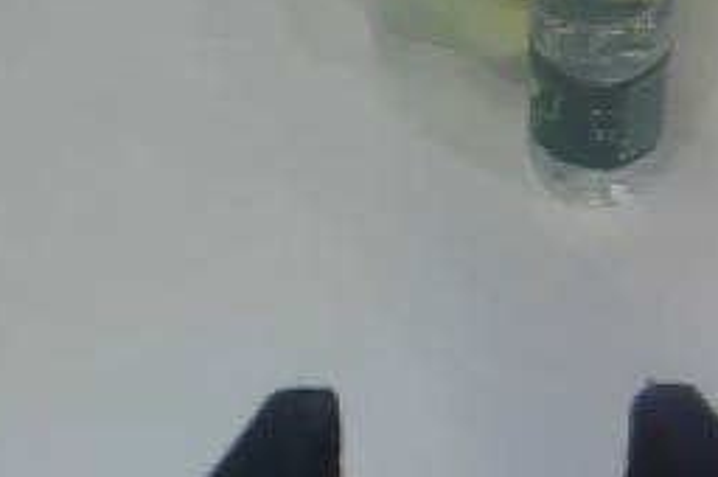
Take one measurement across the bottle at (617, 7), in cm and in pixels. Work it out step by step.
Actual size ≈ 5.6 cm
Endpoints: (531, 7), (671, 7)
Size in the image = 671 - 531 = 140 px
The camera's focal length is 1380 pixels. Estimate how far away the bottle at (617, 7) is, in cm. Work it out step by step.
Depth = focal length * actual size / size in the image = 1380 * 5.6 / 140 = 55.2 cm
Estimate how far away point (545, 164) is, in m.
0.603
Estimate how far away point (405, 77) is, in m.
0.672
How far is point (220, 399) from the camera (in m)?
0.546
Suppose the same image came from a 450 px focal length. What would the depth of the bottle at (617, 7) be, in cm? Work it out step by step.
Depth = focal length * actual size / size in the image = 450 * 5.6 / 140 = 18.0 cm
